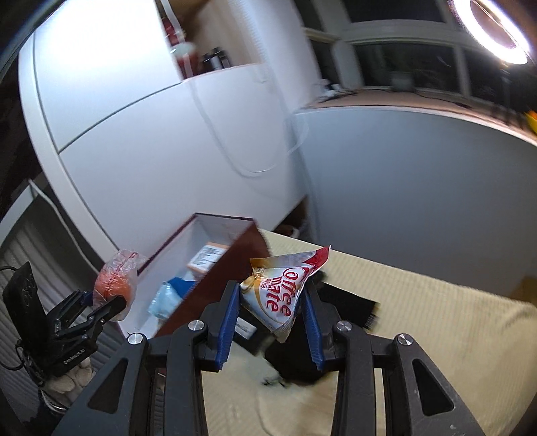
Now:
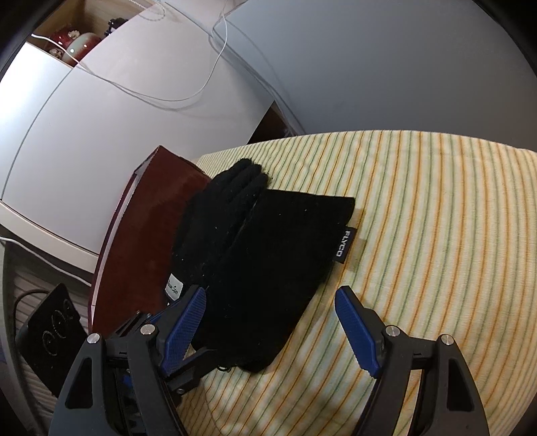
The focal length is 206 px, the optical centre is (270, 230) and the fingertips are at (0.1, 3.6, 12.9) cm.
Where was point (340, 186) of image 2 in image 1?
[367, 292]
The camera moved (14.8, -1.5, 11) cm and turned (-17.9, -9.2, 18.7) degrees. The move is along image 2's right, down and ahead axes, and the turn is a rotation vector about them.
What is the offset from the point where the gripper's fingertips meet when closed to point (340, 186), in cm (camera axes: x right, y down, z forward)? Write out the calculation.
In image 1: (367, 292)
Lens distortion: too large to triangulate
Estimated depth ≈ 15.1 cm
Right of the camera ≈ 5.5 cm
Down from the camera ≈ -3.4 cm
From the fingertips = (right, down, depth) − fingertips = (5.5, -3.4, 15.1) − (0.1, 3.6, 12.9) = (5.4, -7.0, 2.2) cm
Would closing now pinch that exact spot? no
